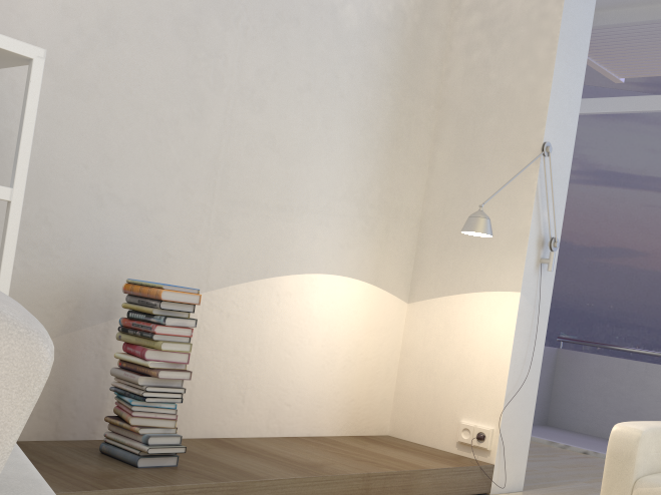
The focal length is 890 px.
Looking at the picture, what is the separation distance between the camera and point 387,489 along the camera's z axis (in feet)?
13.2

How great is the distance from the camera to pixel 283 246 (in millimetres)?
4420

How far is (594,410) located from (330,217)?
463cm

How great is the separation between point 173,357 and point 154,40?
1353 millimetres

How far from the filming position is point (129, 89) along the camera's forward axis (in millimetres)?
3667

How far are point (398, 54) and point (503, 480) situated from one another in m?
2.40

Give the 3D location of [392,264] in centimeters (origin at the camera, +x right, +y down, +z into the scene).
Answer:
(35, 10, 510)

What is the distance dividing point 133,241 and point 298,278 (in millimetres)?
1049

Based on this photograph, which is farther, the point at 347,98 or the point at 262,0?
the point at 347,98

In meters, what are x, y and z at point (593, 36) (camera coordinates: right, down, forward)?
(2.26, -1.82, 7.93)

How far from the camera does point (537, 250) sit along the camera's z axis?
4.88 m

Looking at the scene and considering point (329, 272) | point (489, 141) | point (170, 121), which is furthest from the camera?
point (489, 141)

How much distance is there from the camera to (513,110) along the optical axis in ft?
16.4

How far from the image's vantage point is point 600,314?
1111cm

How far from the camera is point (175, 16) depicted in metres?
3.82

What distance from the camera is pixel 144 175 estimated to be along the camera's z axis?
375cm

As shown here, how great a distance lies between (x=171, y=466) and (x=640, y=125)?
9.32 meters

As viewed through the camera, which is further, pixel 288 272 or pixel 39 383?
pixel 288 272

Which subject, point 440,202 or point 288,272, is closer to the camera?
point 288,272

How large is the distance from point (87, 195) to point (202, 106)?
2.35ft

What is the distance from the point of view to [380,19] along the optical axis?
4858 mm

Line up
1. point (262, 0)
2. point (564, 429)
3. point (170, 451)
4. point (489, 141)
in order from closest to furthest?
point (170, 451), point (262, 0), point (489, 141), point (564, 429)

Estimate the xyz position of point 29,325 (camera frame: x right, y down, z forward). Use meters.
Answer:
(-0.34, 0.09, 0.97)
